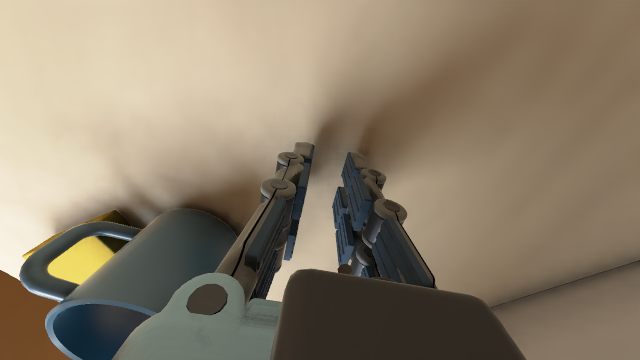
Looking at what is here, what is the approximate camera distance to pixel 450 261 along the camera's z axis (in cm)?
22.7

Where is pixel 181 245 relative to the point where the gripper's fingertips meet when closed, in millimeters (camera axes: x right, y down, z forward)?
(-102, 40, 13)

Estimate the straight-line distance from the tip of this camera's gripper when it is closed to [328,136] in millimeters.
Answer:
45

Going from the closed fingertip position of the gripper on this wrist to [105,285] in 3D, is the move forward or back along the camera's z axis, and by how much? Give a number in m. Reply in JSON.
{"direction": "back", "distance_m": 0.022}

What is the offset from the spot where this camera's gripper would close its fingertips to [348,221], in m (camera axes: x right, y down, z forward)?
(0.014, 0.017, -0.016)

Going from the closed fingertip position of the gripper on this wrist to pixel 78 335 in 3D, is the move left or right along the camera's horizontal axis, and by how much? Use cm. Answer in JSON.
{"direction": "left", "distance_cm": 16.3}

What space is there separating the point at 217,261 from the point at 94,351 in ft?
0.313

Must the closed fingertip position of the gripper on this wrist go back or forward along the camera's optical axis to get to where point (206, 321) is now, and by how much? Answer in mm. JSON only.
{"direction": "back", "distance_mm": 106}

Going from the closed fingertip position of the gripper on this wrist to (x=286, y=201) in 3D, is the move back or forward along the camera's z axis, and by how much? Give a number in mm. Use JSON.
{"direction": "back", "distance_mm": 56}

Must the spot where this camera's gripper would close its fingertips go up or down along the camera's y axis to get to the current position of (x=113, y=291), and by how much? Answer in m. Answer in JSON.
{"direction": "down", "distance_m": 0.054}

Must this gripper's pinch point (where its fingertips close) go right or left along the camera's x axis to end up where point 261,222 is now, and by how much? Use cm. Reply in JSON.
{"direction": "left", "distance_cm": 2.2}

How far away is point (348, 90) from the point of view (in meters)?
0.155

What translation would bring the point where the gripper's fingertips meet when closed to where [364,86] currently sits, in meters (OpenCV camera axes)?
(0.028, -0.071, 0.004)

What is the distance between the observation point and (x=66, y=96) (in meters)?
0.159

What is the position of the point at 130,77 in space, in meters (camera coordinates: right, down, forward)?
(-0.128, -0.069, 0.153)

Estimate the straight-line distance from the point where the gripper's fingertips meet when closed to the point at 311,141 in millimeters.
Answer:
44

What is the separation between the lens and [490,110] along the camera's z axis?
15.9 cm

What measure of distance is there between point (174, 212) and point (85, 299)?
8.1 centimetres

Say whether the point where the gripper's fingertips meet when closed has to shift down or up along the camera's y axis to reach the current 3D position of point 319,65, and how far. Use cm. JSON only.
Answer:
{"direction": "up", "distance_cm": 8.2}

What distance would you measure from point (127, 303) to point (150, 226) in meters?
0.072
